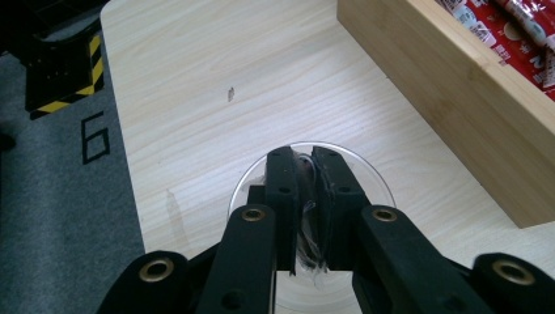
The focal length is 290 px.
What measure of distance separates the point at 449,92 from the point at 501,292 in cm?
16.3

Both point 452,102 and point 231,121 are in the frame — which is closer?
point 452,102

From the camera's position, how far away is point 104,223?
0.94 m

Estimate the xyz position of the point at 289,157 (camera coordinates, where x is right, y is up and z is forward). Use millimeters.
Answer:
(5, 0, 112)

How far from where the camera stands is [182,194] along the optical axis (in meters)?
0.24

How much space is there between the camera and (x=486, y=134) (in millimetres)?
171

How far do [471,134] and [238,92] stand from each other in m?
0.19

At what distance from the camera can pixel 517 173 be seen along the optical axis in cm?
16.3

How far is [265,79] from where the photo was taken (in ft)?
0.88

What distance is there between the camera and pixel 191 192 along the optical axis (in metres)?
0.24

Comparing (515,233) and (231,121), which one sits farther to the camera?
(231,121)

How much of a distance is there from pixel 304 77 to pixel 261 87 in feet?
0.13

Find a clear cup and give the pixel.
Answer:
(367, 172)

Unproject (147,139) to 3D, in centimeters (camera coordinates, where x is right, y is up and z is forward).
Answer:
(-12.2, 1.7, 26.5)

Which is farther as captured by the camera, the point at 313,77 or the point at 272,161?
the point at 313,77

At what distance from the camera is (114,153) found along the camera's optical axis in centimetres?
104.3

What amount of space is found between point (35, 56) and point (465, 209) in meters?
1.51

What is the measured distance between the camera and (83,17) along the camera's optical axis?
1.38 metres
